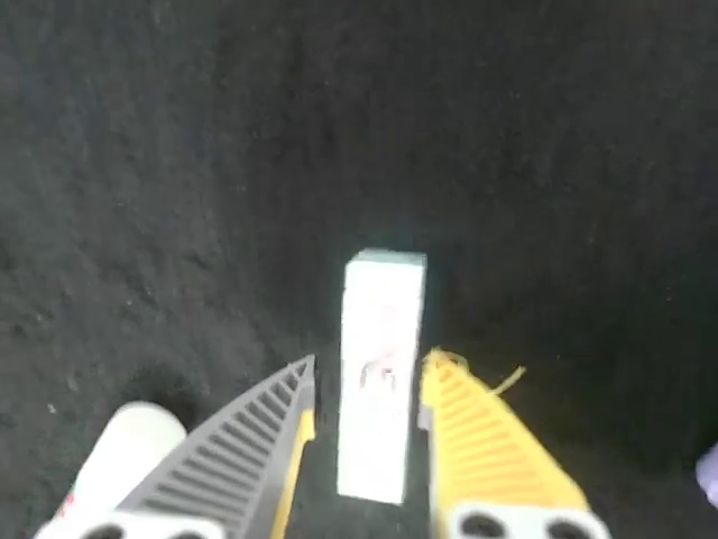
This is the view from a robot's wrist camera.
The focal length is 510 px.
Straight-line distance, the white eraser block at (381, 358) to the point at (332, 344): 3.0 centimeters.
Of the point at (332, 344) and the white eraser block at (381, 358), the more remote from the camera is the point at (332, 344).
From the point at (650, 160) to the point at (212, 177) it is 10.5 centimeters.
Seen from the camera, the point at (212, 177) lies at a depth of 12.7 centimeters.
